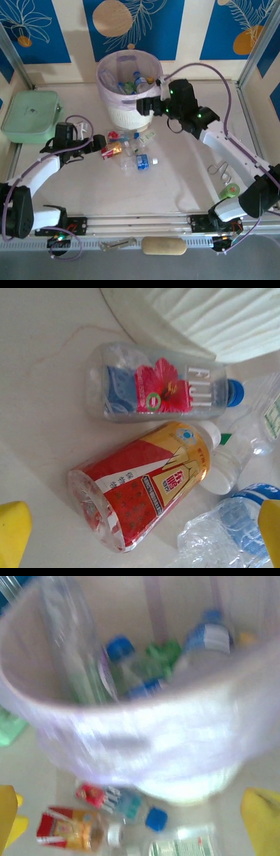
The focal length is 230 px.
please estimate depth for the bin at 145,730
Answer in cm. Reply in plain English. 12.3 cm or so.
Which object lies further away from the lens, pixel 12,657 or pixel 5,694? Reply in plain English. Pixel 12,657 is further away.
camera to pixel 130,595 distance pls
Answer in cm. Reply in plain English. Its depth is about 29.6 cm.
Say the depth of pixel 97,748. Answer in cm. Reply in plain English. 14.2 cm.
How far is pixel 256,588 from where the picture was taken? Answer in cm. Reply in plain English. It's about 23.5 cm away.
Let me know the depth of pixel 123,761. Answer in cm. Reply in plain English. Around 14.5 cm.
